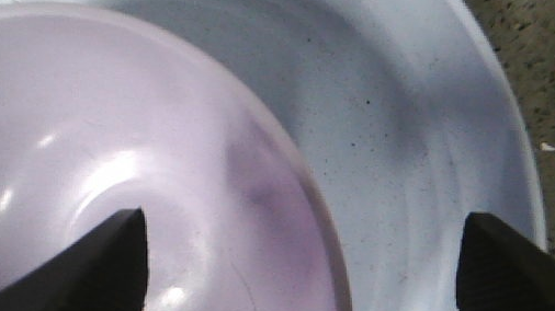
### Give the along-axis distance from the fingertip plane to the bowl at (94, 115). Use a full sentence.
The along-axis distance from the fingertips to the bowl at (94, 115) works out to 46 millimetres.

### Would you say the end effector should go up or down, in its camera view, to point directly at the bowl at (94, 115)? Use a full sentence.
In the wrist camera image, pointing straight at the bowl at (94, 115) requires the gripper to move up.

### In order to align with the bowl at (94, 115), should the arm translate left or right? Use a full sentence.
For alignment with the bowl at (94, 115), the direction of travel is left.

